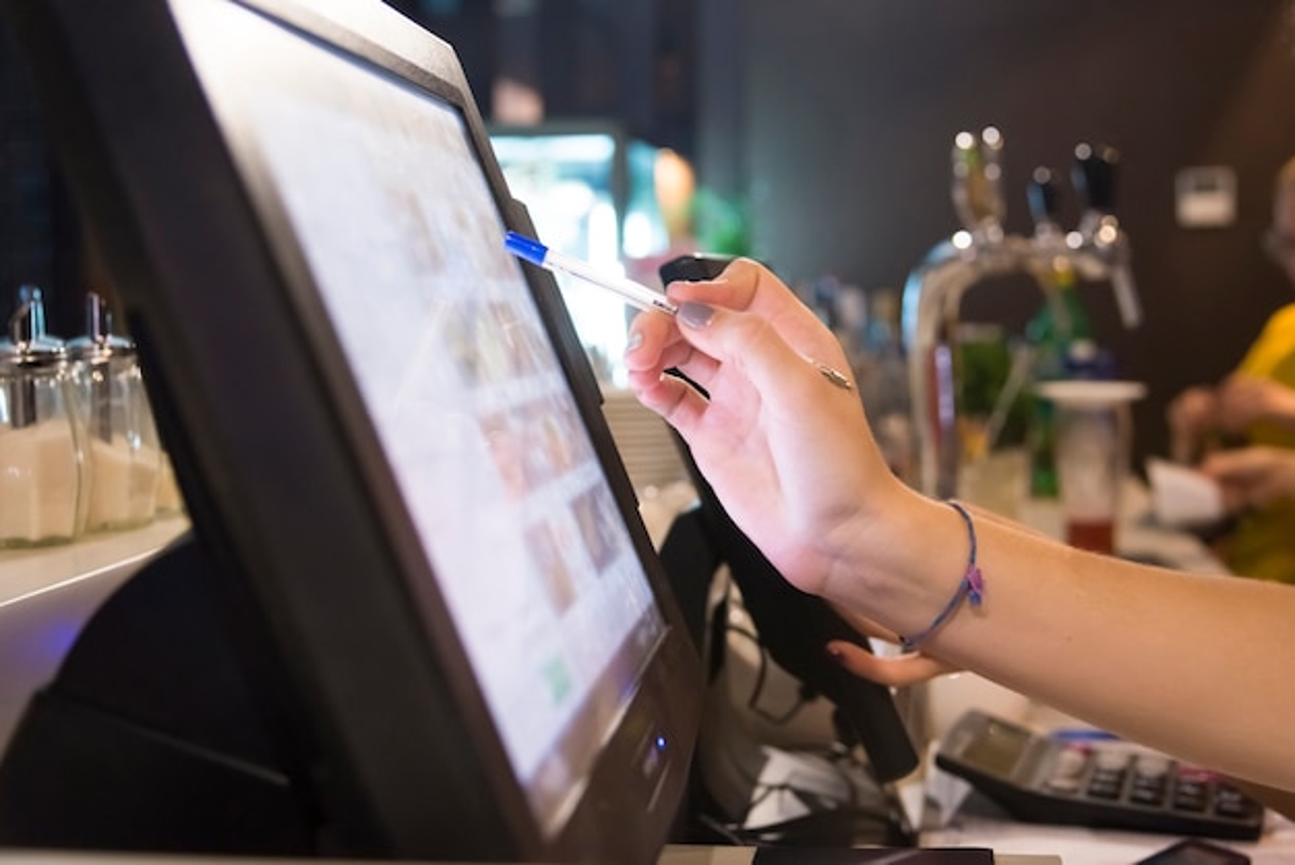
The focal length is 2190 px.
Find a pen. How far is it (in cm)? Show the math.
Pixel: (586, 274)
Edges: (503, 239), (675, 311)
Size in the image = sqrt((675 - 503)^2 + (311 - 239)^2) = 186 px
True size: about 8.5 cm
Depth = focal length * true size / size in the image = 2190 * 8.5 / 186 = 100.1 cm
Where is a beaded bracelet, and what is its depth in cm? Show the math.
Pixel: (962, 590)
Edges: (913, 648), (975, 524)
Size in the image = sqrt((975 - 913)^2 + (648 - 524)^2) = 139 px
True size: about 6.8 cm
Depth = focal length * true size / size in the image = 2190 * 6.8 / 139 = 107.1 cm
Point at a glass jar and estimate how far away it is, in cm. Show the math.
Pixel: (114, 425)
Edges: (96, 294), (129, 526)
Size in the image = sqrt((129 - 96)^2 + (526 - 294)^2) = 234 px
True size: about 12.8 cm
Depth = focal length * true size / size in the image = 2190 * 12.8 / 234 = 119.8 cm
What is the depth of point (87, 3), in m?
0.721
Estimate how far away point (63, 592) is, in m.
0.975
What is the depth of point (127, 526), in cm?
117.7
